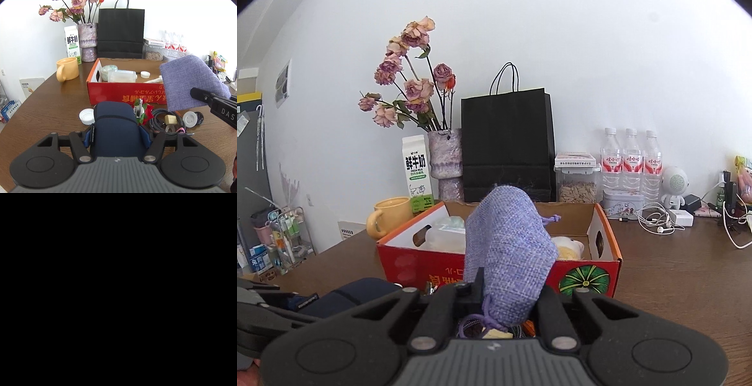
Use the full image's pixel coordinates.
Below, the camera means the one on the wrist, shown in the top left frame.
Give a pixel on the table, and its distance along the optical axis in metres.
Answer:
(49, 106), 0.292 metres

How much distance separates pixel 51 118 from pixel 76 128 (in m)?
0.083

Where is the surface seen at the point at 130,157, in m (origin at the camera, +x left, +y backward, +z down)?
(-0.007, -0.060, 0.035)

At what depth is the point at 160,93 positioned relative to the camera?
11.08 inches

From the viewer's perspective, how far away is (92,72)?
31.8cm

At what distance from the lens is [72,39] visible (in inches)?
19.85

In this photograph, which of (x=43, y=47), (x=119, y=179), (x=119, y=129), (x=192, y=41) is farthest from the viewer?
(x=43, y=47)

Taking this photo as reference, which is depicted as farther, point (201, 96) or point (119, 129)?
point (201, 96)

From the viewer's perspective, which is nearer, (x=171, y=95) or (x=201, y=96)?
(x=201, y=96)

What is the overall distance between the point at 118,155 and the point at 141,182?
0.056 metres

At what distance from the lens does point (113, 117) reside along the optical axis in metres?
0.136

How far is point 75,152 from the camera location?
65 millimetres

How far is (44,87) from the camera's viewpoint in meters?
0.387

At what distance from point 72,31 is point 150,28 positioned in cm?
47.5

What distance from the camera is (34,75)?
32.63 inches

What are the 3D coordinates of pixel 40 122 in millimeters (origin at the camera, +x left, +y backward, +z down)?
(209, -239, 62)

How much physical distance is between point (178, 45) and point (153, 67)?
326 millimetres

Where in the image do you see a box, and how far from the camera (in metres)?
[111, 92], 0.275 metres

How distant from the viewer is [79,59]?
593mm
